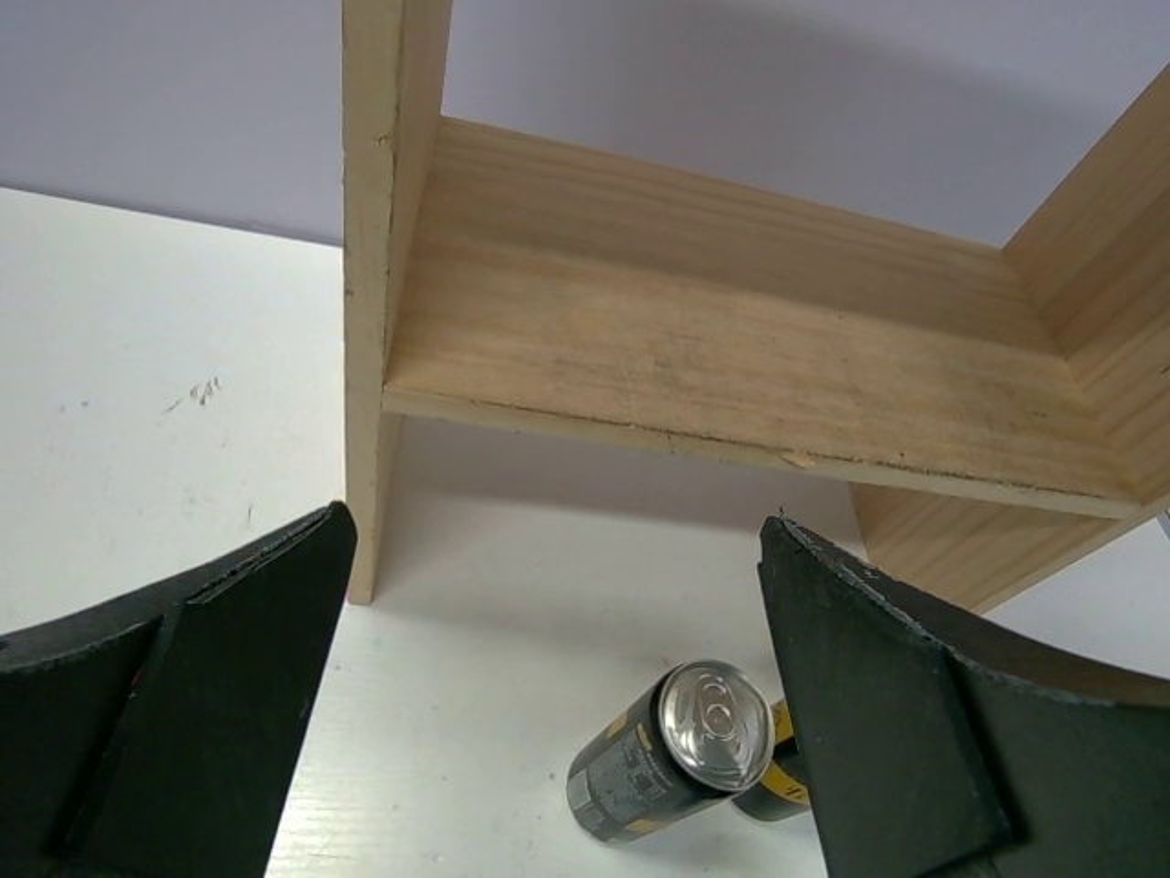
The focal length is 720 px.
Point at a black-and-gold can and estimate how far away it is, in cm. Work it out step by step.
Pixel: (680, 754)
Edges: (628, 710), (709, 803)
Size in pixels = √((709 − 628)² + (803 − 710)²) = 123 px
Physical size ≈ 5.2 cm
Depth = focal length × physical size / size in pixels = 720 × 5.2 / 123 = 30.4 cm
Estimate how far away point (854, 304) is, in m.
0.388
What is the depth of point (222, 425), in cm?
48.7
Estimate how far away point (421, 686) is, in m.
0.423
